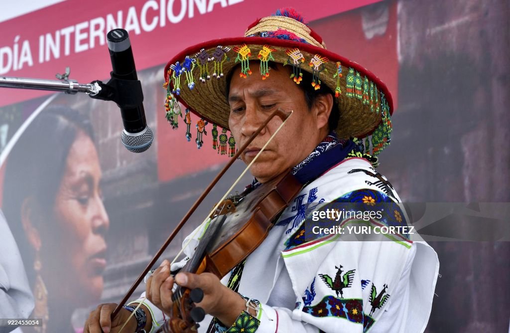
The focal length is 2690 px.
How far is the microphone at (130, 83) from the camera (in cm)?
437.6
